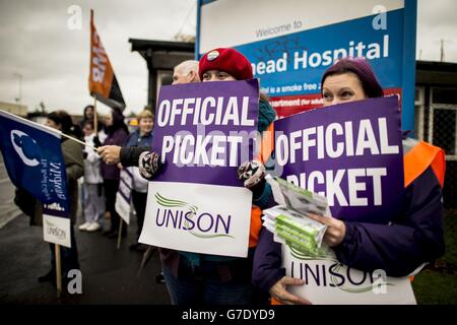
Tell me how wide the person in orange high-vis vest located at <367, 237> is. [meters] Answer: Something like 0.546 meters.
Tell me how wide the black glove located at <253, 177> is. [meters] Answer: Something like 0.082 meters.
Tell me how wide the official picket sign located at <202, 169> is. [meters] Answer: Something like 0.413 meters.
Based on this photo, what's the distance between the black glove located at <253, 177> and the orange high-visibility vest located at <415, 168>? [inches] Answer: Around 20.2 inches, point to point.
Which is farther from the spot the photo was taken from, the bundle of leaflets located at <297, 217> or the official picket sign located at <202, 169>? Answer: That would be the official picket sign.
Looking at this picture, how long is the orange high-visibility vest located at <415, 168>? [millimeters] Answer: Around 688 millimeters long.
